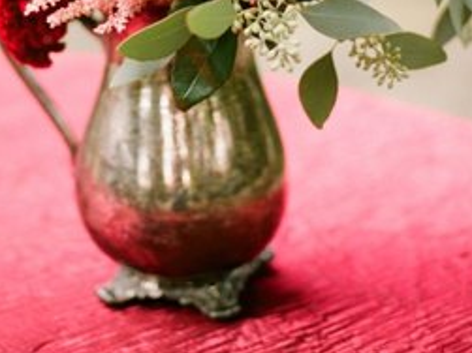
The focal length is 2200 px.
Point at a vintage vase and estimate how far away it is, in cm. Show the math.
Pixel: (181, 188)
Edge pixels: (164, 72), (183, 303)
Size in the image = √((183 - 164)² + (303 - 72)²) = 232 px
Actual size ≈ 11.7 cm
Distance from the camera = focal length × actual size / size in the image = 2200 × 11.7 / 232 = 110.9 cm
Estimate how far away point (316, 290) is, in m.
1.15
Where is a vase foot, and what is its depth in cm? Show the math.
Pixel: (185, 291)
Edge pixels: (96, 291), (273, 256)
Size in the image = √((273 - 96)² + (291 - 256)²) = 180 px
Actual size ≈ 9.2 cm
Distance from the camera = focal length × actual size / size in the image = 2200 × 9.2 / 180 = 112.4 cm
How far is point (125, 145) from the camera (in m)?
1.11
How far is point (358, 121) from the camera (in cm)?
144.4
